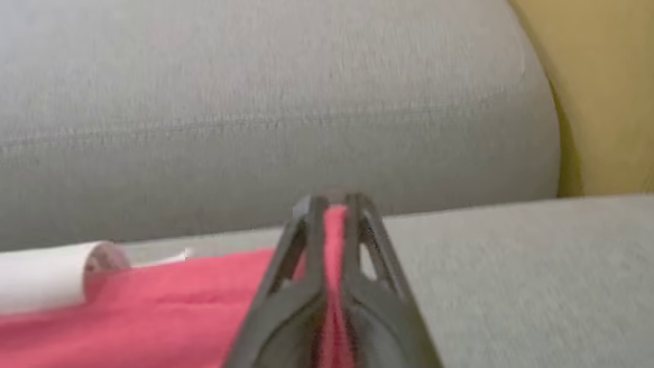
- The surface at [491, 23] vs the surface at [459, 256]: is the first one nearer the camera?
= nope
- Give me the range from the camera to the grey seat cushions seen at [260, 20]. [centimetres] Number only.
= 46.0
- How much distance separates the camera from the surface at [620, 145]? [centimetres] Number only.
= 40.5
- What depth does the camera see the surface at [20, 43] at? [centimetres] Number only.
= 47.0
